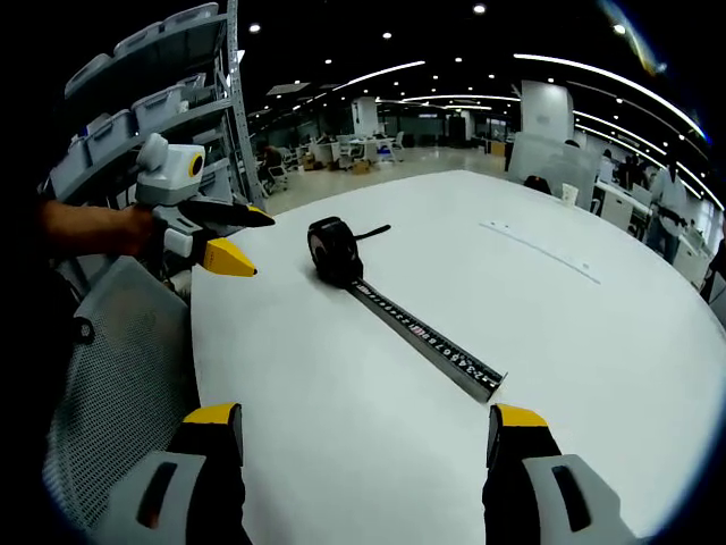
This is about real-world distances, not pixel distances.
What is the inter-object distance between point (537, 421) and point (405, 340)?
178 mm

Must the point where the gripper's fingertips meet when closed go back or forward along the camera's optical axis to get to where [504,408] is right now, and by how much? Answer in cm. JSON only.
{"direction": "back", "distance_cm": 3.5}

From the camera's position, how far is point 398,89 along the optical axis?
438.5 centimetres

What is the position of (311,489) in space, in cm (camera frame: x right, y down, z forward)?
(-4.3, 15.3, 13.3)

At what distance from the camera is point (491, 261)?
13.66 inches

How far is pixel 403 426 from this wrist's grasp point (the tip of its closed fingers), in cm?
7.5

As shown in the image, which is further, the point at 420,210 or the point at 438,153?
the point at 438,153

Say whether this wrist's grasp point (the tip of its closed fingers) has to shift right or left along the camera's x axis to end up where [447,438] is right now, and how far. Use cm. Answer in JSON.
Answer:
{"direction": "right", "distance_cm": 6.1}

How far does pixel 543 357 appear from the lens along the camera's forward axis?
201 mm

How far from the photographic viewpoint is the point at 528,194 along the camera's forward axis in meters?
0.64

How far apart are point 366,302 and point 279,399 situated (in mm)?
154

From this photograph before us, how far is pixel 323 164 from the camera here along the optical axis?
15.872ft

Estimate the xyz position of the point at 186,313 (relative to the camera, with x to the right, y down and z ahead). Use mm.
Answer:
(-311, 42, 328)

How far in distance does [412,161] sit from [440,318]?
193.98 inches

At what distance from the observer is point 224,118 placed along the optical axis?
3.114 feet

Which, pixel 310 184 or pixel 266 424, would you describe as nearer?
pixel 266 424

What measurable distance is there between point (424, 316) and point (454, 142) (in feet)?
20.79

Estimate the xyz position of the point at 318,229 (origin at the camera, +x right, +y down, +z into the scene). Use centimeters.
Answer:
(-6.6, -8.0, 31.3)

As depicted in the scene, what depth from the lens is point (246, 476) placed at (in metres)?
0.14

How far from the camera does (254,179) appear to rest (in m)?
0.94

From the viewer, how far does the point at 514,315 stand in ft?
0.84

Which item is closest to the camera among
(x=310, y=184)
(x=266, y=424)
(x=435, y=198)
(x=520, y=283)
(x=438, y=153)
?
(x=266, y=424)

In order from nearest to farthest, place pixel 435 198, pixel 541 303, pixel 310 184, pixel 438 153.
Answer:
pixel 541 303
pixel 435 198
pixel 310 184
pixel 438 153

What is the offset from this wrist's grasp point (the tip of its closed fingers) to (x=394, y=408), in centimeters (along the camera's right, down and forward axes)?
(1.9, 4.0, 6.3)

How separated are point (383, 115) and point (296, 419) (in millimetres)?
6359

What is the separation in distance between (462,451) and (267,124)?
6655 mm
